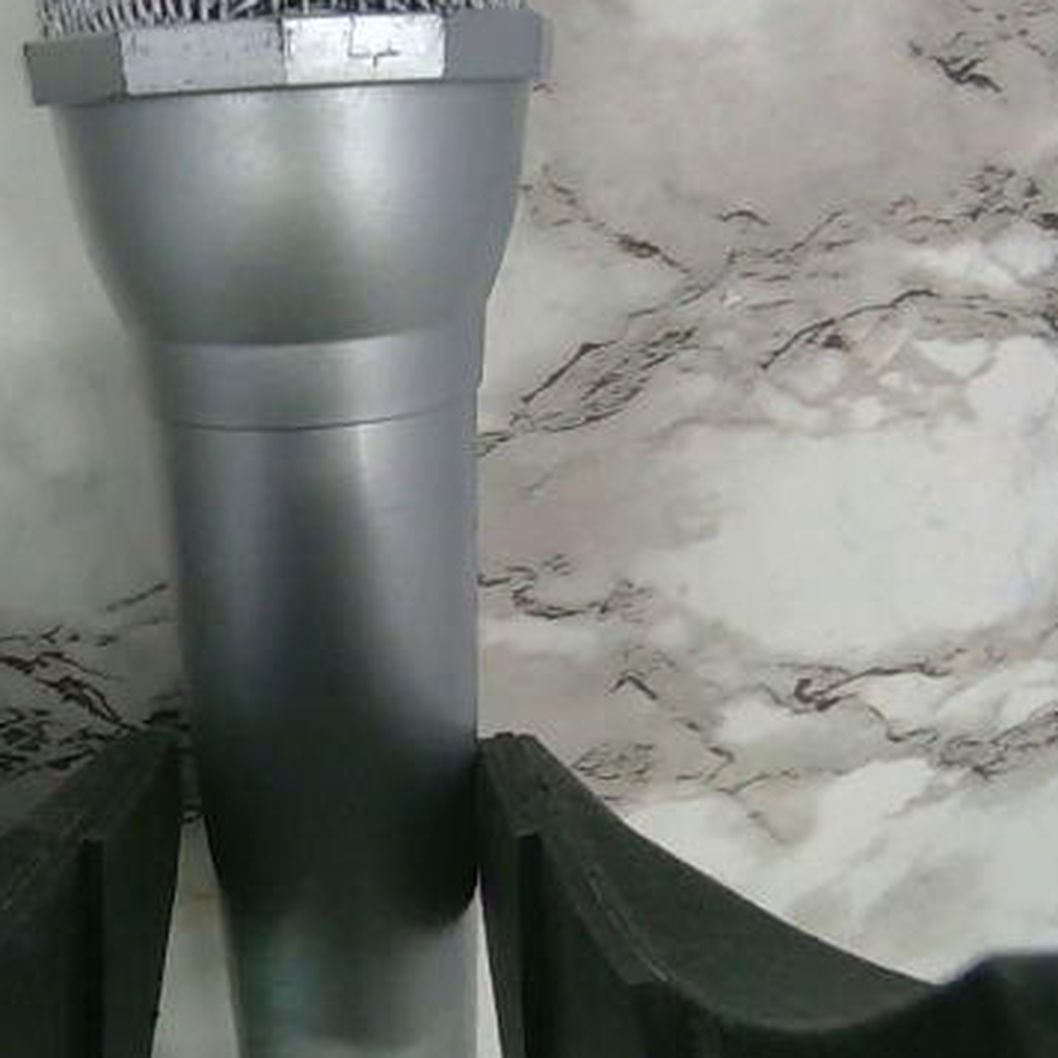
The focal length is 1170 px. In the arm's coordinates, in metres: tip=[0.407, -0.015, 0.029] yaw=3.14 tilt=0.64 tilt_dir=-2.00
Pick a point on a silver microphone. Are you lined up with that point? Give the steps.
Silver microphone: pixel (285, 75)
Where the gripper would land if lowered vertically: (328, 761)
Gap right in the image ~ -0.011 m
Gap up in the image ~ 0.075 m
Image right, in the arm's axes = (cos(yaw), sin(yaw)) = (cos(3.14), sin(3.14)) = (-1.000, 0.002)
Image up, in the arm's axes = (-sin(yaw), cos(yaw)) = (-0.002, -1.000)
Move = gap right * image right + gap up * image up = -0.011 * (-1.000, 0.002) + 0.075 * (-0.002, -1.000) = (0.011, -0.075) m
Target = tip + move = (0.407, -0.015) + (0.011, -0.075) = (0.418, -0.090) m
Length of the move = sqrt(0.011**2 + (-0.075)**2) = 0.076 m
Lined up (within 0.02 m)? 0.076 >= 0.02, so no
